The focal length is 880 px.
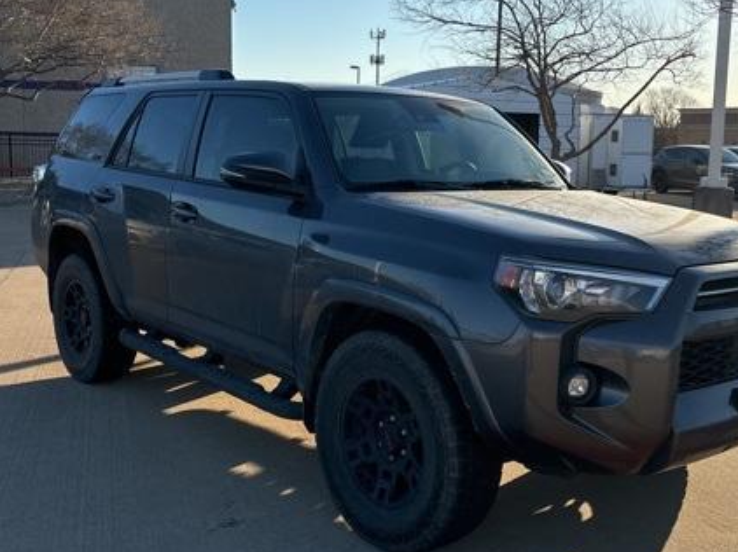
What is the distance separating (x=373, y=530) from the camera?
360 cm

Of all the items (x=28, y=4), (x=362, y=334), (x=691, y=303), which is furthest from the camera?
(x=28, y=4)

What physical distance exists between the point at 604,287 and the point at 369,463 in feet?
4.19

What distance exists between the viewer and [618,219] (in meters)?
3.55

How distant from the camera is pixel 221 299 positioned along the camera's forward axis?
444 cm

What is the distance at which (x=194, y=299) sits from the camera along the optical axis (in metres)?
4.64

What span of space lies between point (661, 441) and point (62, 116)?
2951cm

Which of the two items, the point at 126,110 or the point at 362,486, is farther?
the point at 126,110

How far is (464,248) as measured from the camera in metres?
3.20

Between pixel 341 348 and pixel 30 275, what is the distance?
25.3 ft

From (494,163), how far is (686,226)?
3.87ft

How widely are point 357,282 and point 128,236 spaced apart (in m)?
2.14

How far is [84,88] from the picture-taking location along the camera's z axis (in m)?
28.6

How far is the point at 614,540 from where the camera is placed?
375 cm

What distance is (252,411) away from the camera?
17.6ft

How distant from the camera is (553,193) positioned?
14.0 feet

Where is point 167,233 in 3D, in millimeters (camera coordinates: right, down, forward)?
(-1095, -235, 4789)

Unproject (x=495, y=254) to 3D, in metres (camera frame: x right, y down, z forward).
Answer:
(0.45, -0.08, 3.11)

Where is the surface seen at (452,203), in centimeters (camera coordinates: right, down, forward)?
(35, -30, 365)

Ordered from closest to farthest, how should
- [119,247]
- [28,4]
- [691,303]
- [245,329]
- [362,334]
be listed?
[691,303], [362,334], [245,329], [119,247], [28,4]

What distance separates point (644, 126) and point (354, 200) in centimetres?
2412

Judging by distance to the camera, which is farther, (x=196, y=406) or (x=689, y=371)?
(x=196, y=406)

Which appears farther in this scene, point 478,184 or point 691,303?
point 478,184
